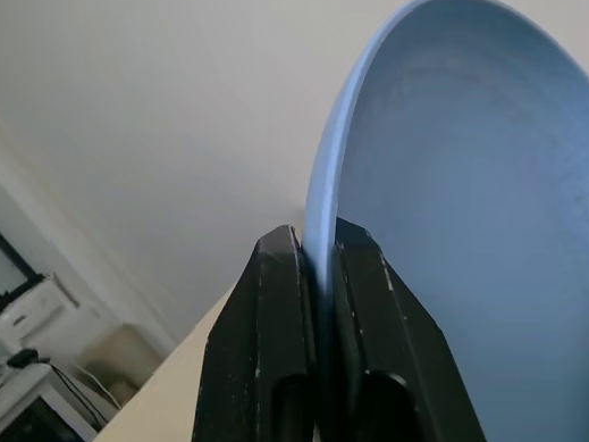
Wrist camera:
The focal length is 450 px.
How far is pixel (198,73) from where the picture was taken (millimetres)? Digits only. 837
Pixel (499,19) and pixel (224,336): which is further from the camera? pixel (499,19)
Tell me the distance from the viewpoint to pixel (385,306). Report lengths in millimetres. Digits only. 68
